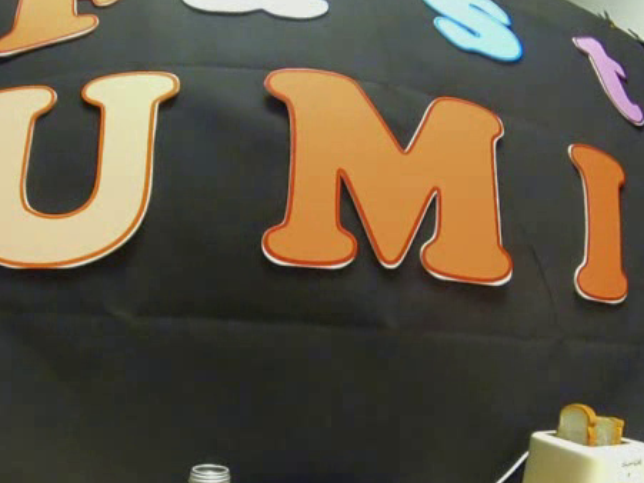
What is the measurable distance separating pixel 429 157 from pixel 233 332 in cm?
36.9

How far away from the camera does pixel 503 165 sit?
25.73 inches

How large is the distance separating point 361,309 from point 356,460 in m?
0.21

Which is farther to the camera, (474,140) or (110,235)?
(474,140)

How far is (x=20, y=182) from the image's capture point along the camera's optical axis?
44.5 centimetres

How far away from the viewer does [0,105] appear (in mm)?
464

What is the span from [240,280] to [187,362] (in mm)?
119

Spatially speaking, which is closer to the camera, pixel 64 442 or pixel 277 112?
pixel 64 442

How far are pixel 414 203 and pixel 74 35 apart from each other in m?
0.52

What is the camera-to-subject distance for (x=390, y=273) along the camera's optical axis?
1.803 ft

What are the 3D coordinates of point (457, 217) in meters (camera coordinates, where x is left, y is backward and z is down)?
(-0.183, -0.600, -0.044)

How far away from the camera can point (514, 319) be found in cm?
61.5

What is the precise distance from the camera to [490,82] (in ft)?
2.32

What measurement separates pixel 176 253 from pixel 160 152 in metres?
0.14

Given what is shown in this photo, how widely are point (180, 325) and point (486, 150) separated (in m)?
0.52

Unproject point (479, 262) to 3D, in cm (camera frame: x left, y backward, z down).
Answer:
(-21.4, -59.8, 1.9)

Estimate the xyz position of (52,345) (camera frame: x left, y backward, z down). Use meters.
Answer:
(0.294, -0.424, 0.121)

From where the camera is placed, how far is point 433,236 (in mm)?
575

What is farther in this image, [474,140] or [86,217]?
[474,140]

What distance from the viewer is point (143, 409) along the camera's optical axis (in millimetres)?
444

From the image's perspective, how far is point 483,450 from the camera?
0.58 m
